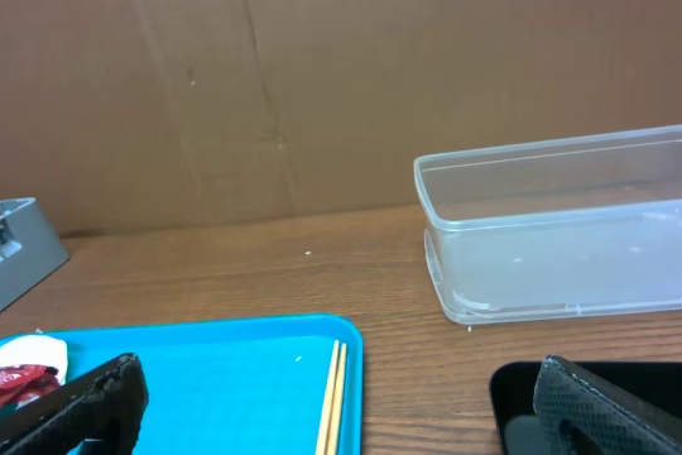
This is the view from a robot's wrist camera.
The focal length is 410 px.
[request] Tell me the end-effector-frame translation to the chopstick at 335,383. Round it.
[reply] Left: 0.00 meters, then down: 0.18 meters, then forward: 0.17 meters
